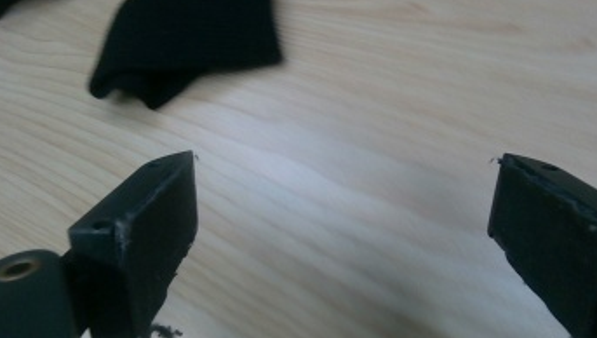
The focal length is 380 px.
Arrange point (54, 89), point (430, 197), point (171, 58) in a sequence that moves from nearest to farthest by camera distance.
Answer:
point (430, 197)
point (171, 58)
point (54, 89)

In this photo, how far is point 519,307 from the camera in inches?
4.91

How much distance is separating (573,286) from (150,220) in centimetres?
8.1

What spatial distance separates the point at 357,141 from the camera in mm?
164

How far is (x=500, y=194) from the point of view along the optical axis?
90 mm

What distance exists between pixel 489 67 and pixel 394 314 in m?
0.122

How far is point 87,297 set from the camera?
67 mm

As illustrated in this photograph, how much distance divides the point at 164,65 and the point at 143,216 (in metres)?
0.131

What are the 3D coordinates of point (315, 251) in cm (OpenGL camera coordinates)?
(0.7, -3.1, -14.3)

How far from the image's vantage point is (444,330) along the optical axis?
0.125 metres

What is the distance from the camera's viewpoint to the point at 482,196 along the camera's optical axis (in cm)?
14.5

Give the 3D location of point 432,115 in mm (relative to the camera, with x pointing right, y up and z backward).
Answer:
(59, 24, -165)

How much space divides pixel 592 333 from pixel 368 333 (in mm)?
72

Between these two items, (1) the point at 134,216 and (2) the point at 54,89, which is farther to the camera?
(2) the point at 54,89

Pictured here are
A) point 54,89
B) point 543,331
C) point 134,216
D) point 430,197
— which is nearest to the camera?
point 134,216

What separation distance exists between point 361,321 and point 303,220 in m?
0.042

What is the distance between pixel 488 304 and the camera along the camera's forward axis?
12.6 cm

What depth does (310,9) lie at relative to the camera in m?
0.210

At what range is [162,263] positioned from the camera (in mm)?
79

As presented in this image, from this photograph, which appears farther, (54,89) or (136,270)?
(54,89)

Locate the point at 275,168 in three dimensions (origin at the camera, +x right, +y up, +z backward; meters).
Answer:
(-0.010, 0.000, -0.163)

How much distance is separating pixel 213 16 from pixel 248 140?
0.074m

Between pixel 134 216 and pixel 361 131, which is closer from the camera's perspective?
pixel 134 216
